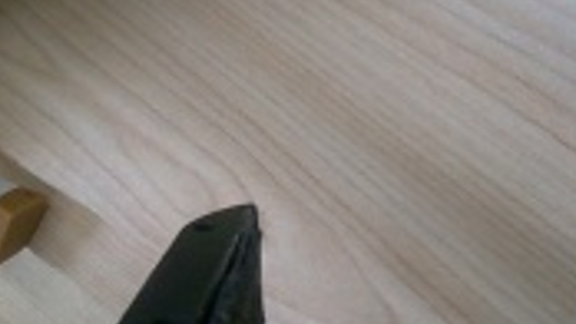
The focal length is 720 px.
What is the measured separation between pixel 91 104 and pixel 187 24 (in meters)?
0.031

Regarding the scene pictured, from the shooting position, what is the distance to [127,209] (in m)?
0.177

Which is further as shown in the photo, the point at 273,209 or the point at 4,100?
the point at 4,100

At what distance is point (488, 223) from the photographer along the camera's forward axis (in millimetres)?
154

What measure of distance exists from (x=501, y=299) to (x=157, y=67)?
97mm

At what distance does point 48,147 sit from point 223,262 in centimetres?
11.1

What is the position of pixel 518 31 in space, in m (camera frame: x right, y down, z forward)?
(0.051, -0.029, 0.156)

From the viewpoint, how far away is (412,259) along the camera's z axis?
0.157 m

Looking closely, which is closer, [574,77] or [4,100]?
[574,77]

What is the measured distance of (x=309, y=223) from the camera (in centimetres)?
16.5

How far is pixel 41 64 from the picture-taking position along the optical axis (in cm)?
18.8

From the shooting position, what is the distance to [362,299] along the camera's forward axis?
16.0cm

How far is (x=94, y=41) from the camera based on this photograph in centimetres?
18.4

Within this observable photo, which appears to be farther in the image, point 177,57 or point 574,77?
point 177,57

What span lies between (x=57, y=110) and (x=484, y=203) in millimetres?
106

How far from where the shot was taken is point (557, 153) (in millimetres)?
151

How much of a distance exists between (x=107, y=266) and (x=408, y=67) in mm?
86

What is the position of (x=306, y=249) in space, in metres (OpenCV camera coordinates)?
(0.004, 0.020, 0.164)

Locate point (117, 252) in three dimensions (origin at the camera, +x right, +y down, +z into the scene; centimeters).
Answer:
(-4.0, 2.2, 17.7)

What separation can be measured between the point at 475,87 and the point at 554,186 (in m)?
0.028

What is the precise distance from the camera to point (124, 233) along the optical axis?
0.177 metres
